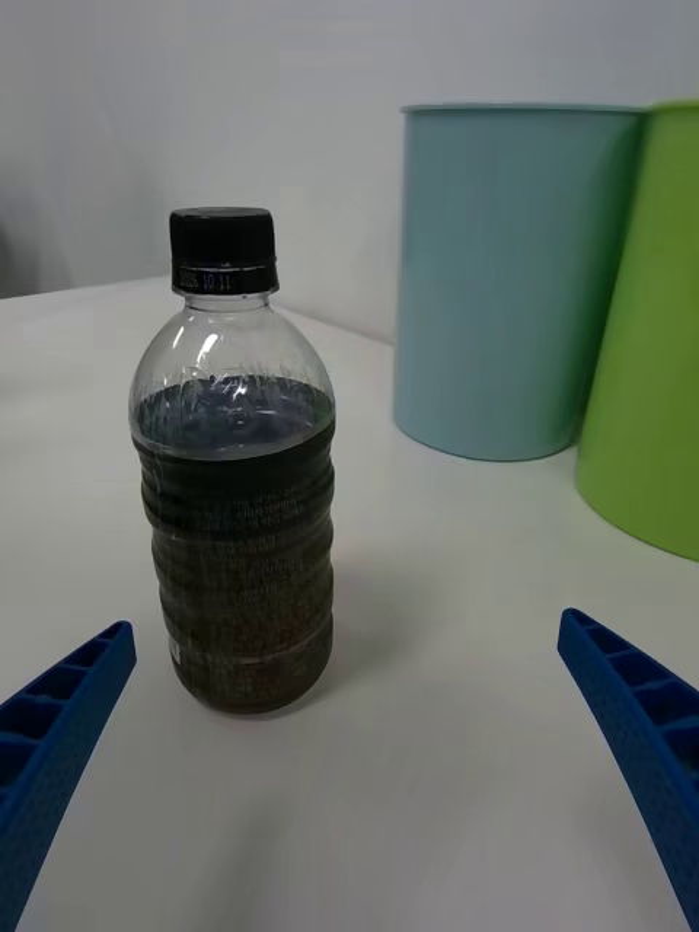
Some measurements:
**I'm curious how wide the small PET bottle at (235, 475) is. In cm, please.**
About 6.2 centimeters.

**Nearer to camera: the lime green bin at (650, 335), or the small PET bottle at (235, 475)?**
The small PET bottle, by the look of it.

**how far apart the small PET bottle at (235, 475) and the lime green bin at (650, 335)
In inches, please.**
~9.6 inches

